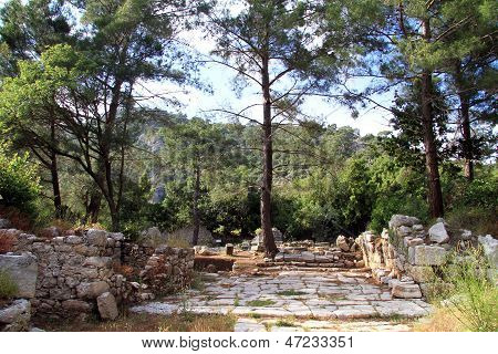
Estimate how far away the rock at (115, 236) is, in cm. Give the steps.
Edge pixels: (109, 236), (124, 236)
Physical span ≈ 28.7 cm
Span in pixels = 124 - 109 = 15 px
Focal length ≈ 430 px
Depth = focal length * physical span / span in pixels = 430 * 28.7 / 15 = 822.7 cm
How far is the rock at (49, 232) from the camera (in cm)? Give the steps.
Edge pixels: (39, 234), (61, 230)
Physical span ≈ 33.5 cm
Span in pixels = sqrt((61 - 39)^2 + (234 - 230)^2) = 22 px
Depth = focal length * physical span / span in pixels = 430 * 33.5 / 22 = 654.8 cm
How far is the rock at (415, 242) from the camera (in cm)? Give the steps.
Edge pixels: (407, 243), (423, 240)
Physical span ≈ 30.5 cm
Span in pixels = sqrt((423 - 407)^2 + (243 - 240)^2) = 16 px
Depth = focal length * physical span / span in pixels = 430 * 30.5 / 16 = 819.7 cm
